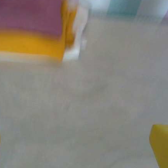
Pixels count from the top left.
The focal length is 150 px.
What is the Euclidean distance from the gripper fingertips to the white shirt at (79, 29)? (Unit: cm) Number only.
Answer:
29.0
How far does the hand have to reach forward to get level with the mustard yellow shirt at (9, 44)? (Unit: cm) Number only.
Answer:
20.4
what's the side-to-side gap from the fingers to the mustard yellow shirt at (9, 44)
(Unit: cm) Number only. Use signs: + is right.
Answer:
-11.5
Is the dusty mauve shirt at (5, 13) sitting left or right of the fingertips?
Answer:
left
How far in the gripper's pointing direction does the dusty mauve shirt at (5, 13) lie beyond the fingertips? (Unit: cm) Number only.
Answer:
24.8
